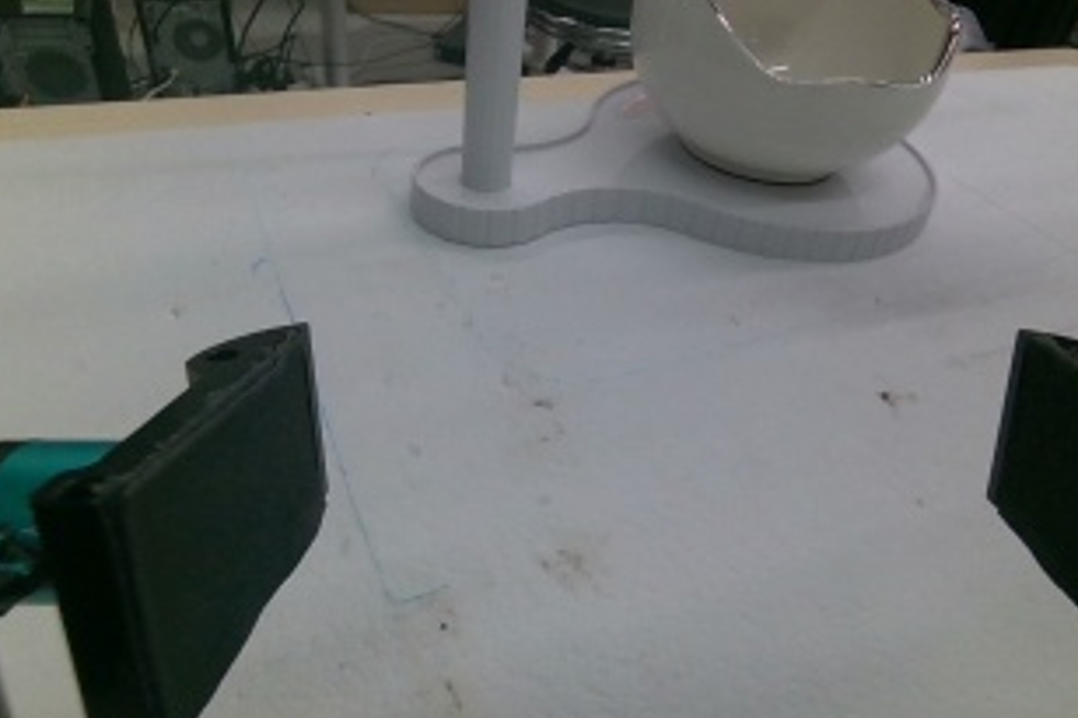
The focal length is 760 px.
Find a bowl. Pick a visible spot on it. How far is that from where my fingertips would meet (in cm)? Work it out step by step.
Where the fingertips would meet: at (646, 372), depth ≈ 11.4 cm
Bowl: at (796, 19), depth ≈ 37.0 cm
Forward = object depth - fingertip depth = 37.0 - 11.4 = 25.6 cm
Right of the fingertips ≈ 9.5 cm
Down from the fingertips ≈ -15.6 cm
Straight-line distance = √(forward² + right² + down²) = √(25.6² + 9.5² + (-15.6)²) = 31.4 cm
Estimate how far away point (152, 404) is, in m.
0.21
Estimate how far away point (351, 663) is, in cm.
16.1
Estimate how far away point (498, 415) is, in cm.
22.5
